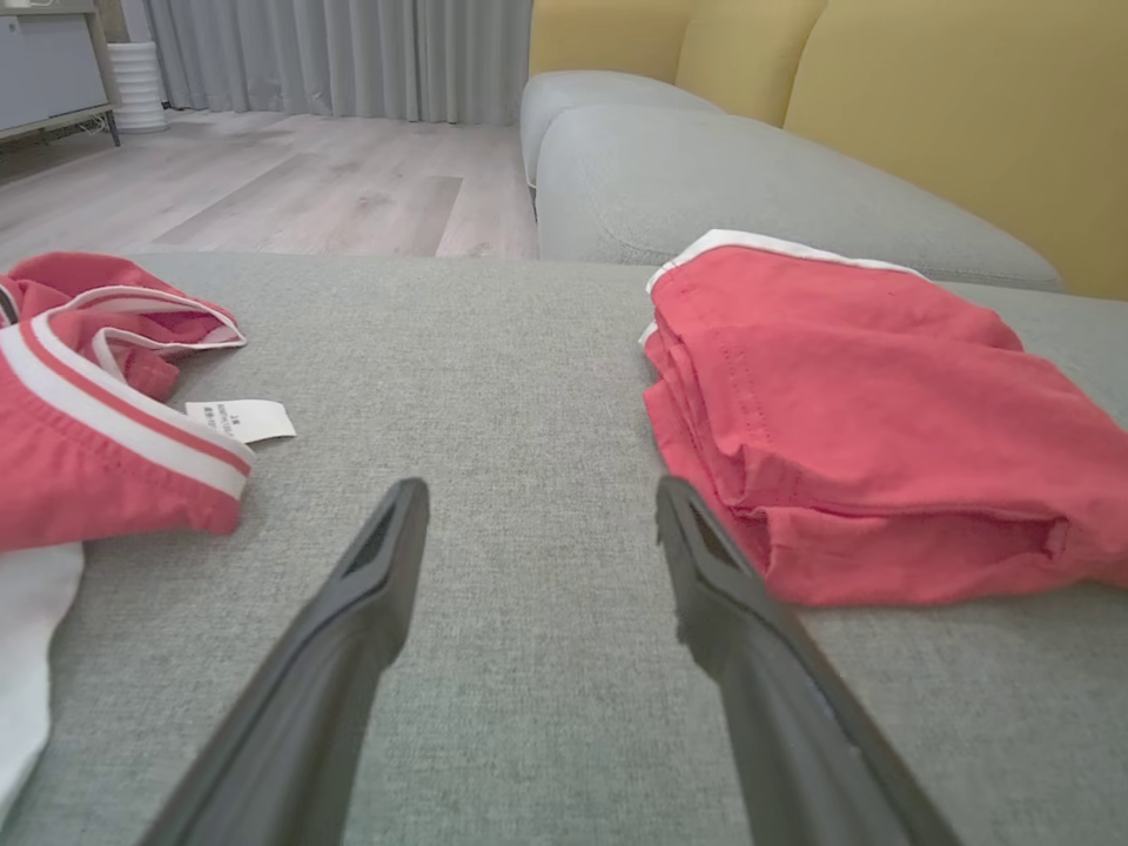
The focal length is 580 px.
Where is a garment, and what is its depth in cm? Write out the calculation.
Location: (918, 477)
Edge pixels: (650, 417), (1108, 417)
Apparent size = 1108 - 650 = 458 px
Physical size ≈ 15.1 cm
Distance = focal length * physical size / apparent size = 580 * 15.1 / 458 = 19.1 cm
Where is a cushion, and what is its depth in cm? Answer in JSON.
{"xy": [657, 174], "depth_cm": 74.1}
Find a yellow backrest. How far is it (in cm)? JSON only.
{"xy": [1085, 115], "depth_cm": 65.4}
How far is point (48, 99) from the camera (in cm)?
192.9
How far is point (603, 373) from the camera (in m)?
0.261
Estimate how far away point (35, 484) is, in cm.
14.1
